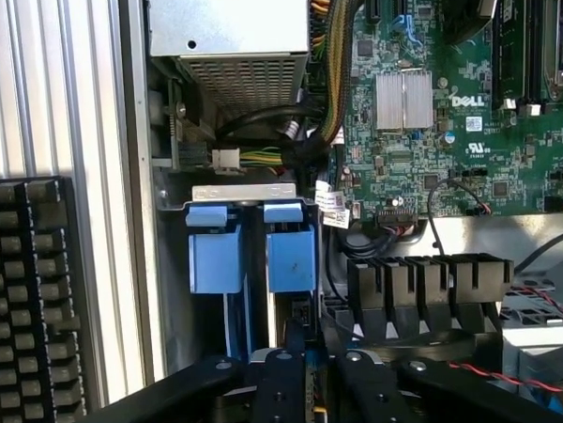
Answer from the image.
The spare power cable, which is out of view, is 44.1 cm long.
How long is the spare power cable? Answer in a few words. 44.1 cm
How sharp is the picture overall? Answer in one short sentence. The picture is a little soft and grainy, but the main parts are easy to make out.
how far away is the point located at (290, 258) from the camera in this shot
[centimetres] 16.2 cm.
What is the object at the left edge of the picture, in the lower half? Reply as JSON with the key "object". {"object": "keyboard"}
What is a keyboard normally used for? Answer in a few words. Typing on a computer
